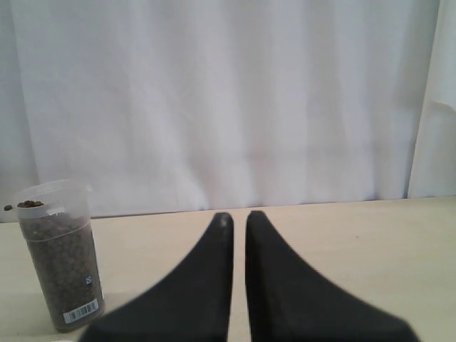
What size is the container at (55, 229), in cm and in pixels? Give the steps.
Physical size ≈ 17.9 cm
Edge pixels: (47, 183), (82, 325)
Size in pixels = √((82 - 47)² + (325 - 183)²) = 146 px
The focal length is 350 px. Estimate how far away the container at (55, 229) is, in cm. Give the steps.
Distance from the camera = focal length · physical size / size in pixels = 350 · 17.9 / 146 = 42.9 cm
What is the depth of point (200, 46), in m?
0.625
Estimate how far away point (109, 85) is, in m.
0.643
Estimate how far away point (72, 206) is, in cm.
40.1
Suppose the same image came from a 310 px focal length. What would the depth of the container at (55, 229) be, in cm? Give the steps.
Distance from the camera = focal length · physical size / size in pixels = 310 · 17.9 / 146 = 38.0 cm
